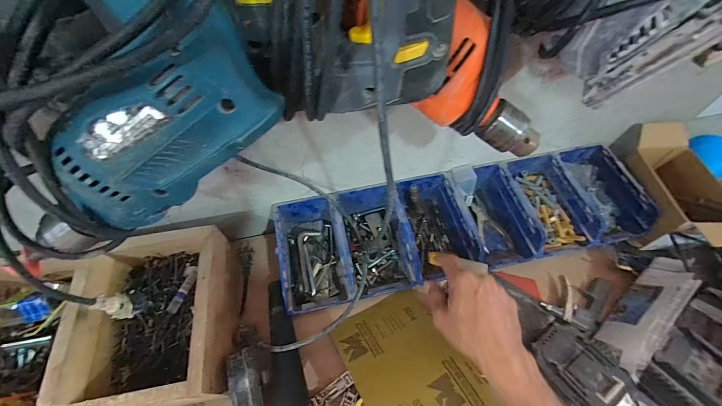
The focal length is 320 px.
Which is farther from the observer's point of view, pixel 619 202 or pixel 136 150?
pixel 619 202

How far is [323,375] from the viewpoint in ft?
1.500

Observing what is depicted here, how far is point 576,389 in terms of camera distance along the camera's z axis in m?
0.391

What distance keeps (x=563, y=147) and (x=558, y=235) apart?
153mm

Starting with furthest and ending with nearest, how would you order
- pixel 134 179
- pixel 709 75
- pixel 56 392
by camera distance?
pixel 709 75, pixel 56 392, pixel 134 179

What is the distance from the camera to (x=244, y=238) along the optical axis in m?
0.579

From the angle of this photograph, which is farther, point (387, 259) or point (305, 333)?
point (387, 259)

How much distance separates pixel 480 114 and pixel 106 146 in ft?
0.897

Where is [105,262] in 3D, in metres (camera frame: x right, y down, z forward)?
(-0.365, 0.086, 0.454)

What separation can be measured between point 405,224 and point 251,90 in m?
0.346

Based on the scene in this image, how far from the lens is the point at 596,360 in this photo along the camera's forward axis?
404 millimetres

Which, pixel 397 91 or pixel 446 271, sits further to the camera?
pixel 446 271

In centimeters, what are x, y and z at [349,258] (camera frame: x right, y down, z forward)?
(-1.7, 8.2, 46.8)

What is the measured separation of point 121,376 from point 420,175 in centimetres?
51.2

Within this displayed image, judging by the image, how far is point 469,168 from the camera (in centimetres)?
52.9

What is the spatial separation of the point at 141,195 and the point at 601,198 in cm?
68.7

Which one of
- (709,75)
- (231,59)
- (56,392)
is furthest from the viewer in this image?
(709,75)

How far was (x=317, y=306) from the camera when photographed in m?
0.473

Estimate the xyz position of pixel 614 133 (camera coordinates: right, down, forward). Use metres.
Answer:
(0.441, -0.120, 0.551)

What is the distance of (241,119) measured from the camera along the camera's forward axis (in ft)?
0.623

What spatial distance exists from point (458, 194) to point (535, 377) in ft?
0.910

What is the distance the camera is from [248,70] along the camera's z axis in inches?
7.41

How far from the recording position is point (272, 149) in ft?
1.378
